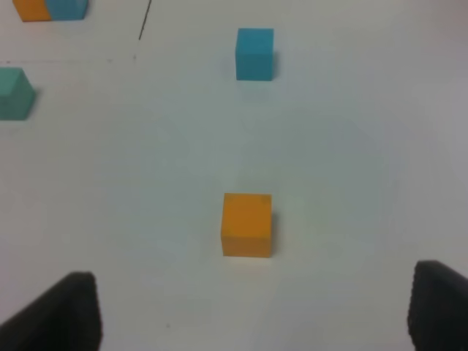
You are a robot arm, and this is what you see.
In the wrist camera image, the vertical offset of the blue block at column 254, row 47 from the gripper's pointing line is 0.015 m up.
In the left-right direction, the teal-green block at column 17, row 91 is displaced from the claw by 0.219 m left.
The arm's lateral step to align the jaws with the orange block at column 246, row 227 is 0.012 m right.
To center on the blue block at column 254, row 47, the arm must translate right.
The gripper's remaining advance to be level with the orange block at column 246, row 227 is 0.213 m.
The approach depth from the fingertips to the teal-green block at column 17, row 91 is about 0.374 m.
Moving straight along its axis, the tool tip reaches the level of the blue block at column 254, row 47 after 0.400 m.
